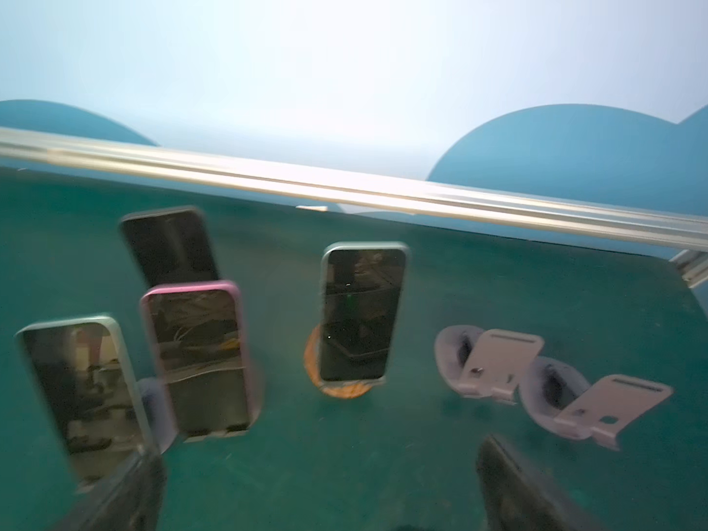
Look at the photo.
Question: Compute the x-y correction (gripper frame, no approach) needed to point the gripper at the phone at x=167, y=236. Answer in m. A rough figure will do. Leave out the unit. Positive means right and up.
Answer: [-0.13, -0.02]

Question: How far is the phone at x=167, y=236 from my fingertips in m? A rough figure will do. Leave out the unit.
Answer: 0.26

